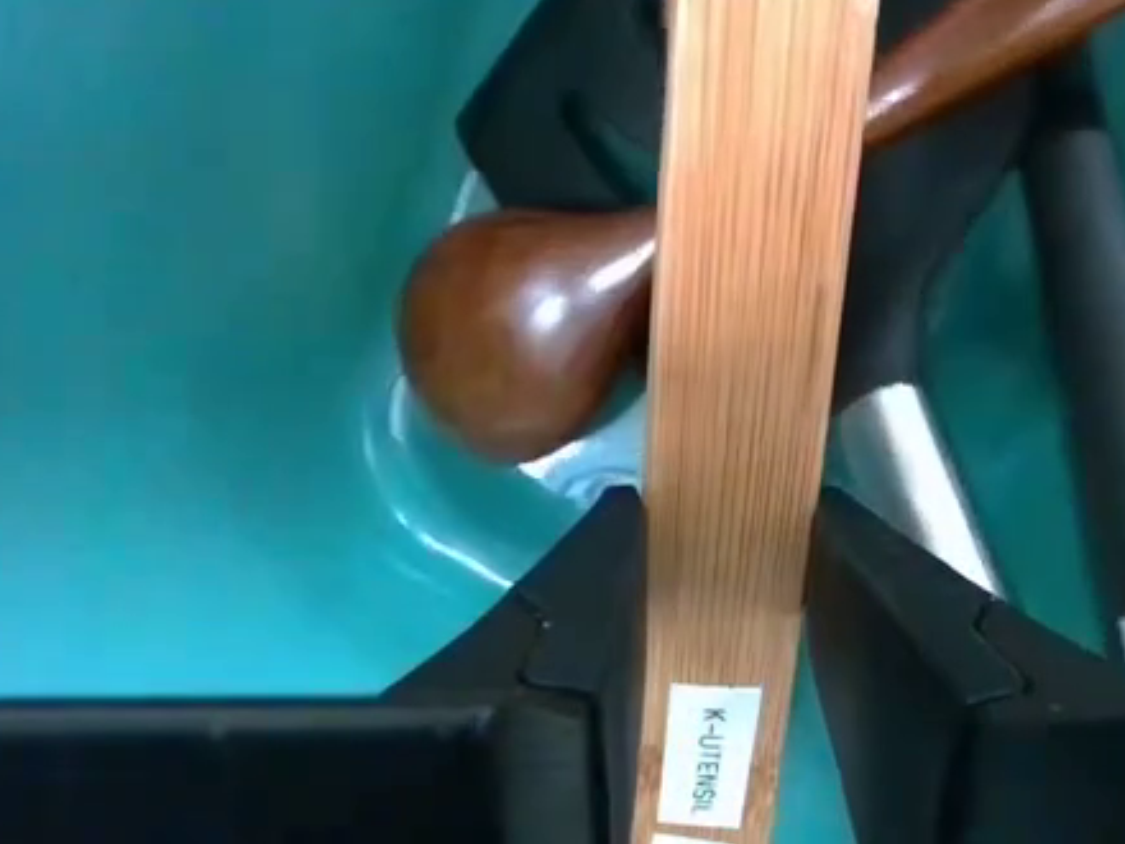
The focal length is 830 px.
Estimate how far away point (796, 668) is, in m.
0.101
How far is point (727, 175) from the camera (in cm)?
8.5
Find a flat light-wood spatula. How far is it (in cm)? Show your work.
Pixel: (745, 310)
Edge pixels: (650, 382), (831, 388)
Size in pixels = sqrt((831 - 650)**2 + (388 - 382)**2) = 181 px
Actual size ~ 2.0 cm
Distance from the camera = focal length * actual size / size in pixels = 830 * 2.0 / 181 = 9.2 cm
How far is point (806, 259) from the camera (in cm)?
8.6
